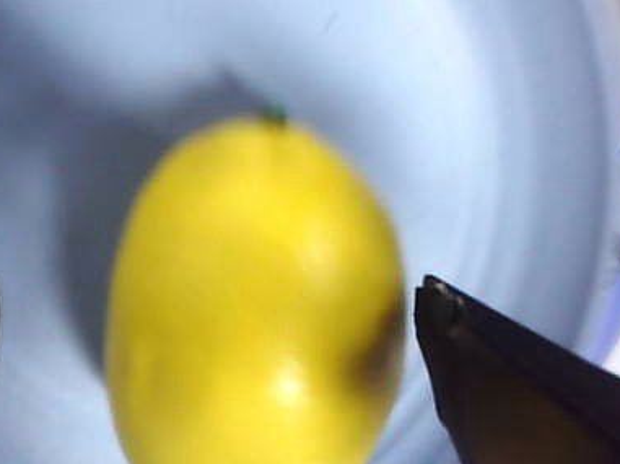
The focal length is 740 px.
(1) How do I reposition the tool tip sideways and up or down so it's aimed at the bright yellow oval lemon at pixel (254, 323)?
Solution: Slide 0.3 inches to the right and 0.3 inches down.
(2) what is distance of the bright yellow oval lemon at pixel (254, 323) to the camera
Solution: The bright yellow oval lemon at pixel (254, 323) sits about 5.6 inches away.
